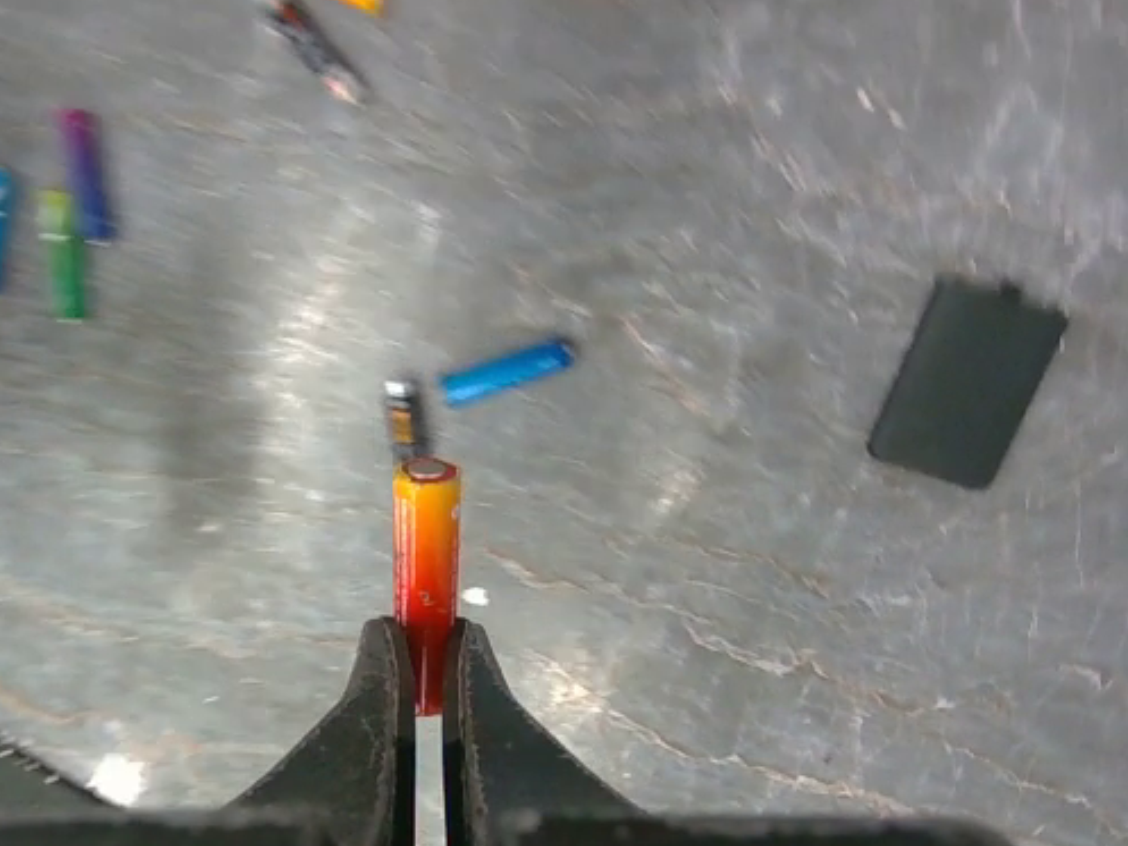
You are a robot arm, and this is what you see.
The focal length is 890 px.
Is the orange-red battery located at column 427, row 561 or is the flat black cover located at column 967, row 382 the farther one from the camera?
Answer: flat black cover
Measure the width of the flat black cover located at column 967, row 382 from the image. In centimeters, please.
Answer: 3.9
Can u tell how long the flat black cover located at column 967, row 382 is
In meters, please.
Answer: 0.060
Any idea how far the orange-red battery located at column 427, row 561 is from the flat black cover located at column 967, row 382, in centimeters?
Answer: 20.7
